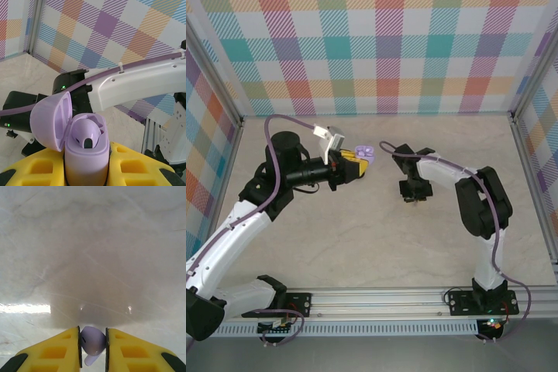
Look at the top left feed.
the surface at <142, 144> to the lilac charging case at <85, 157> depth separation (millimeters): 578
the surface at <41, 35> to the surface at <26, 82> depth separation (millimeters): 182
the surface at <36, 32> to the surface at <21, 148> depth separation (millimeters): 378
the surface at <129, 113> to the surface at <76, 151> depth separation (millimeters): 773
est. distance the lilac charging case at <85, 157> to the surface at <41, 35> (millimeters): 875
